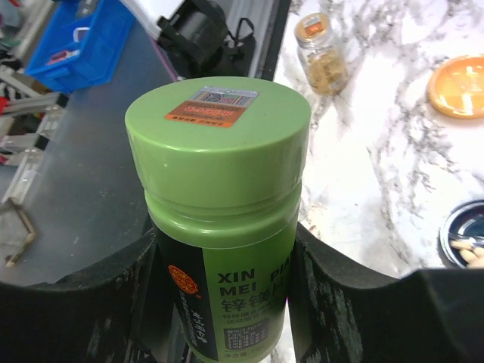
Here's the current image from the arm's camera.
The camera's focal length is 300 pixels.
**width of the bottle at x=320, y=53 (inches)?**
I'd say 1.9 in.

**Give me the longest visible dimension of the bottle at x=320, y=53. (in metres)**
close to 0.101 m

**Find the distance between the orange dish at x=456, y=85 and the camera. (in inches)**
Its depth is about 12.4 in.

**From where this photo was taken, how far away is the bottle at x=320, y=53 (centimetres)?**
About 33.7 cm from the camera.

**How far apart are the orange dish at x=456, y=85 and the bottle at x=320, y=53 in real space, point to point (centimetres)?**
My estimate is 14.9 cm.

